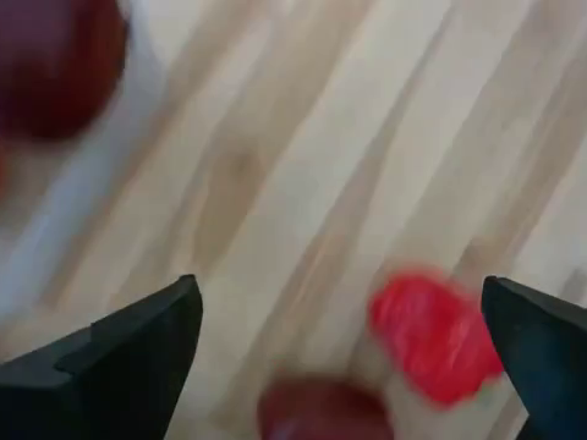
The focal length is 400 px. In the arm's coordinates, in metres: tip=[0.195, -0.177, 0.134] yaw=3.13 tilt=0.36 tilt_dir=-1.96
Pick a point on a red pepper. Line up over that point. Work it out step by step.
Red pepper: at (434, 336)
Spot straight below the gripper: (295, 250)
Gap right in the image ≈ 0.066 m
Gap up in the image ≈ -0.041 m
Image right, in the arm's axes = (cos(yaw), sin(yaw)) = (cos(3.13), sin(3.13)) = (-1.000, 0.012)
Image up, in the arm's axes = (-sin(yaw), cos(yaw)) = (-0.012, -1.000)
Move = gap right × image right + gap up × image up = 0.066 × (-1.000, 0.012) + (-0.041) × (-0.012, -1.000) = (-0.066, 0.042) m
Target = tip + move = (0.195, -0.177) + (-0.066, 0.042) = (0.129, -0.135) m
Length of the move = √((-0.066)² + 0.042²) = 0.078 m
Lined up before moving (within 0.02 m)? 0.078 ≥ 0.02, so no
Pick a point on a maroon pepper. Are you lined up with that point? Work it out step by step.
Maroon pepper: at (324, 413)
Spot straight below the gripper: (295, 250)
Gap right in the image ≈ 0.012 m
Gap up in the image ≈ -0.088 m
Image right, in the arm's axes = (cos(yaw), sin(yaw)) = (cos(3.13), sin(3.13)) = (-1.000, 0.012)
Image up, in the arm's axes = (-sin(yaw), cos(yaw)) = (-0.012, -1.000)
Move = gap right × image right + gap up × image up = 0.012 × (-1.000, 0.012) + (-0.088) × (-0.012, -1.000) = (-0.011, 0.088) m
Target = tip + move = (0.195, -0.177) + (-0.011, 0.088) = (0.184, -0.089) m
Length of the move = √((-0.011)² + 0.088²) = 0.089 m
Lined up (within 0.02 m)? 0.089 ≥ 0.02, so no
